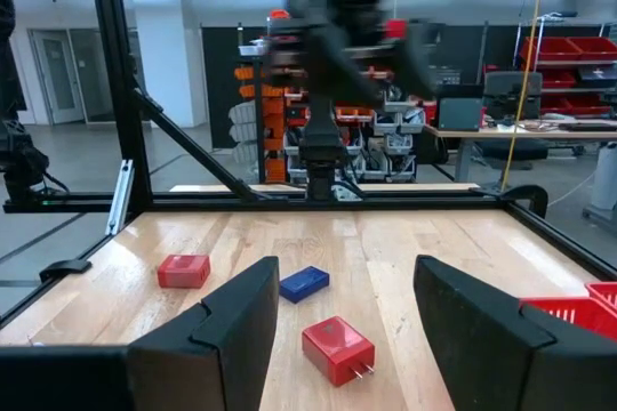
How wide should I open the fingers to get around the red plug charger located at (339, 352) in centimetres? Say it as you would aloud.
Six centimetres.
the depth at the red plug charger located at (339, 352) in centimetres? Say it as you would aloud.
Thirty-two centimetres.
